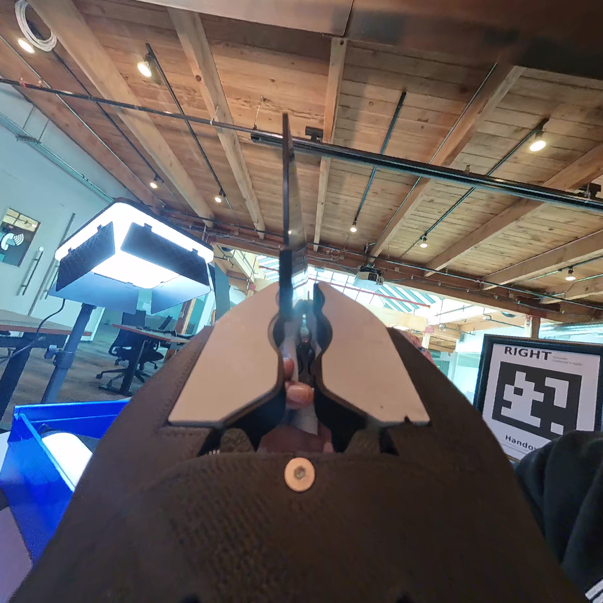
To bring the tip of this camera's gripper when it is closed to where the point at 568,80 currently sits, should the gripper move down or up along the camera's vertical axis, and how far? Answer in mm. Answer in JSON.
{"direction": "up", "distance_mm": 1649}

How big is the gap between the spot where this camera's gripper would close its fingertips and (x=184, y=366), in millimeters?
81

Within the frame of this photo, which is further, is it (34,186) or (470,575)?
(34,186)

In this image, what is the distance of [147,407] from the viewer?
0.07 m

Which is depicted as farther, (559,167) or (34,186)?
(34,186)

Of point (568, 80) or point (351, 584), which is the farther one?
point (568, 80)

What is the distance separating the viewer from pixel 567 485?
0.28 m

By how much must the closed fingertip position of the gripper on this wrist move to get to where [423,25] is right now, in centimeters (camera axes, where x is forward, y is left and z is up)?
(96.0, -53.4, 119.6)

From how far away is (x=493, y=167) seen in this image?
2.77 meters

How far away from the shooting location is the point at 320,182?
3.36m

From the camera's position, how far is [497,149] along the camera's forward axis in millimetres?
2559

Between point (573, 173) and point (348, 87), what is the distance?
2.34 meters

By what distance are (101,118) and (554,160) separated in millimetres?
5559

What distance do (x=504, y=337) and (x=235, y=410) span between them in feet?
2.74

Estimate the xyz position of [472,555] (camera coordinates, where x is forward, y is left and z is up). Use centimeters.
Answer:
(4.1, -2.7, -4.1)

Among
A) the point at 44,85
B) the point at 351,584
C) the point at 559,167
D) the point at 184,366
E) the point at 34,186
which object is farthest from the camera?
the point at 34,186

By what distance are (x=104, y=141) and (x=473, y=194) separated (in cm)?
556.3

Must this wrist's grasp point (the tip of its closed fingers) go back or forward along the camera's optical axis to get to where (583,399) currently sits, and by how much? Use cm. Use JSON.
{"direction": "forward", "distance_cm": 38.0}

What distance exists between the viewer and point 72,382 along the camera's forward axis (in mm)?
2927

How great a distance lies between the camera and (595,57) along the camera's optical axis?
3.504 feet

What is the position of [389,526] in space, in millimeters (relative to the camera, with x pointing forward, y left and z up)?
(43, -15, -39)

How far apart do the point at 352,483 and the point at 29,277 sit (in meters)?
6.03

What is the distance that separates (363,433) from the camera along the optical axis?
6.0 centimetres

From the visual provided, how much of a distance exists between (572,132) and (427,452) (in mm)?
3564

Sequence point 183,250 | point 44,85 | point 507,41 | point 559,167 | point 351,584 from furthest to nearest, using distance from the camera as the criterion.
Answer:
point 44,85
point 559,167
point 507,41
point 183,250
point 351,584

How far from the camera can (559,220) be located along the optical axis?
330.0 centimetres

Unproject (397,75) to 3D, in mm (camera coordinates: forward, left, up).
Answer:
(2153, -817, 1926)
